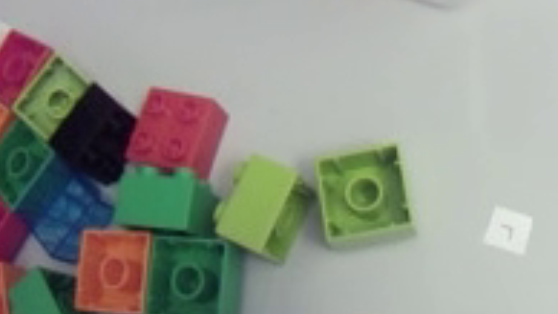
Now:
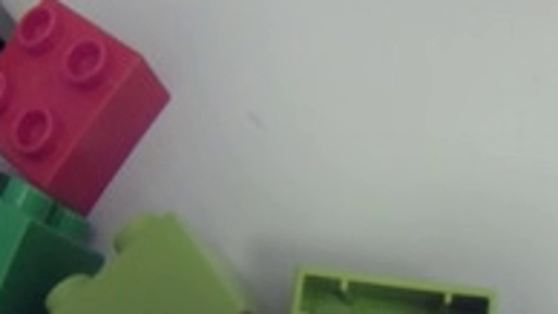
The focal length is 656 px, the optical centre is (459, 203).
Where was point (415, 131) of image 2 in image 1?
[348, 89]
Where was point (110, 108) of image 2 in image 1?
[206, 127]
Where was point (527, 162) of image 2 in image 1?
[404, 85]
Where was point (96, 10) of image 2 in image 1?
[169, 87]
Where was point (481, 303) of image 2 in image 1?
[391, 145]
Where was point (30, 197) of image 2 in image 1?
[188, 172]
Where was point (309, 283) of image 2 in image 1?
[320, 162]
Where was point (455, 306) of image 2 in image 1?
[382, 151]
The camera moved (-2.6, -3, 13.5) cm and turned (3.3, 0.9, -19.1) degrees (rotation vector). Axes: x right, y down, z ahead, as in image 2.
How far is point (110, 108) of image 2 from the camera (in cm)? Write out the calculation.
Same point in image 1: (206, 127)
Lens distortion: too large to triangulate
Depth: about 10.9 cm
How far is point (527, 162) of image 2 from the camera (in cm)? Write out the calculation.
Same point in image 1: (404, 85)
Lens distortion: small
With the camera's turn undone = (404, 85) rotated by (-3.3, -0.9, 19.1) degrees = (429, 110)
Parallax in x = 429 - 527 = -98 px
Pixels from centre = 429 - 459 = -30 px
Depth = (focal length * move right - pixels from centre * move ahead) / parallax = (656 * (-2.6) - (-30) * 13.5) / (-98) = (-1705.6 - (-405)) / (-98) = -1300.6 / (-98) = 13.3 cm
